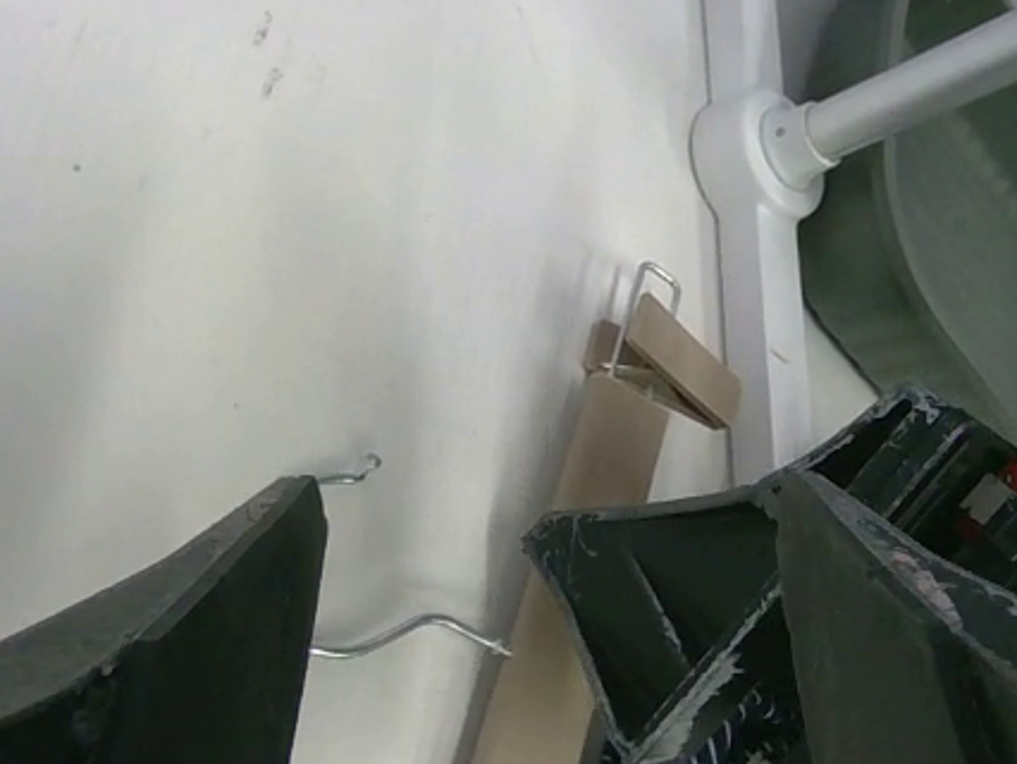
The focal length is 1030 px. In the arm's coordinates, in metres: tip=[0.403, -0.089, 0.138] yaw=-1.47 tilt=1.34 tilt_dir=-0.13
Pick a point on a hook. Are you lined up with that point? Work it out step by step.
Hook: at (409, 626)
Going straight down, the gripper lands at: (180, 596)
Error right in the picture ≈ 0.063 m
Error up in the picture ≈ -0.001 m
Picture right, in the arm's axes = (cos(yaw), sin(yaw)) = (cos(-1.47), sin(-1.47)) = (0.101, -0.995)
Picture up, in the arm's axes = (-sin(yaw), cos(yaw)) = (0.995, 0.101)
Move = error right × picture right + error up × picture up = 0.063 × (0.101, -0.995) + (-0.001) × (0.995, 0.101) = (0.005, -0.063) m
New position = tip + move = (0.403, -0.089) + (0.005, -0.063) = (0.408, -0.152) m
Length of the move = √(0.005² + (-0.063)²) = 0.063 m
Lined up (within 0.02 m)? 0.063 ≥ 0.02, so no
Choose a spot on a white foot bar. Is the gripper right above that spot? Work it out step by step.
White foot bar: at (755, 151)
Going straight down, the gripper lands at: (180, 596)
Error right in the picture ≈ 0.197 m
Error up in the picture ≈ 0.189 m
Picture right, in the arm's axes = (cos(yaw), sin(yaw)) = (cos(-1.47), sin(-1.47)) = (0.101, -0.995)
Picture up, in the arm's axes = (-sin(yaw), cos(yaw)) = (0.995, 0.101)
Move = error right × picture right + error up × picture up = 0.197 × (0.101, -0.995) + 0.189 × (0.995, 0.101) = (0.208, -0.177) m
New position = tip + move = (0.403, -0.089) + (0.208, -0.177) = (0.611, -0.266) m
Length of the move = √(0.208² + (-0.177)²) = 0.273 m
Lined up (within 0.02 m)? 0.273 ≥ 0.02, so no
